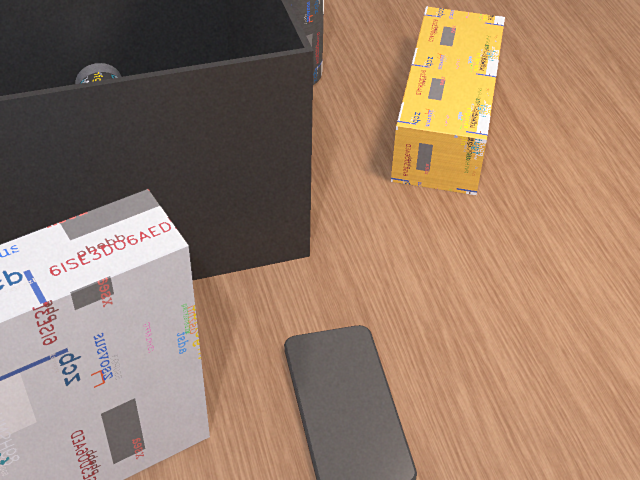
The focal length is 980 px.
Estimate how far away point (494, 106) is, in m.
1.03
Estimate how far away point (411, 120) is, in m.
0.90
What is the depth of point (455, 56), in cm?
96.6
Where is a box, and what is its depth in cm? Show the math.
Position in the image: (448, 101)
Edge pixels: (405, 93), (491, 106)
Apparent span = √((491 - 405)² + (106 - 93)²) = 87 px
True span ≈ 8.1 cm
Depth = focal length × true span / apparent span = 980 × 8.1 / 87 = 91.2 cm
